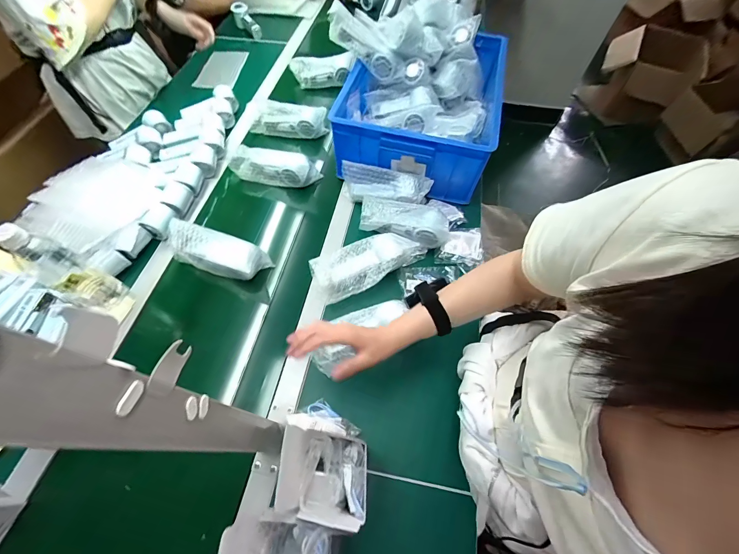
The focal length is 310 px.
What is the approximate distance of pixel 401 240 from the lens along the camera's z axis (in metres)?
0.60

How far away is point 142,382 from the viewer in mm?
174

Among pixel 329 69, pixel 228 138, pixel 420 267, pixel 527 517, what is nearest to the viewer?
pixel 527 517

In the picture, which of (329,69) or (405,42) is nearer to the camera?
(405,42)

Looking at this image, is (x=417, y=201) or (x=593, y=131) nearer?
(x=417, y=201)

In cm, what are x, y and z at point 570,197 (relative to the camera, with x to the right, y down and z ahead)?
(116.8, -46.5, 180.4)

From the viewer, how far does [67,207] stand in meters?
0.62

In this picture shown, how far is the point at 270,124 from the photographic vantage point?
831 mm

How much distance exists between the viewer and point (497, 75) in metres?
0.87

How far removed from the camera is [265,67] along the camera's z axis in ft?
3.92

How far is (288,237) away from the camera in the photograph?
103.5cm

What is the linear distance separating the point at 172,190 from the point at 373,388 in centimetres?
60.0

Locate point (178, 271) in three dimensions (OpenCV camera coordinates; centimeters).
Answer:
(-44.3, -1.3, 72.1)

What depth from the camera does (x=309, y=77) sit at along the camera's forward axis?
942 mm

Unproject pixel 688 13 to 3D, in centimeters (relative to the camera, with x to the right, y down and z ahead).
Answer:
(172.7, -142.5, 167.6)

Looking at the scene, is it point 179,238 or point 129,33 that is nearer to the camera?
point 179,238

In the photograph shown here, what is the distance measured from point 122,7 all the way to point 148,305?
0.75m

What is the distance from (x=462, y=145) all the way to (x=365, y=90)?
321mm

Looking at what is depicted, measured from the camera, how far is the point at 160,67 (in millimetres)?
940

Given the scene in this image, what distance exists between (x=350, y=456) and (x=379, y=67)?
31.19 inches

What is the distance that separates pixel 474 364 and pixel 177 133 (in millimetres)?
904

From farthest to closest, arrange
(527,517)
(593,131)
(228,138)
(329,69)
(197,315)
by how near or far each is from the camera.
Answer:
(593,131) → (329,69) → (228,138) → (197,315) → (527,517)

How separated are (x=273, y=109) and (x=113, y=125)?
17.98 inches
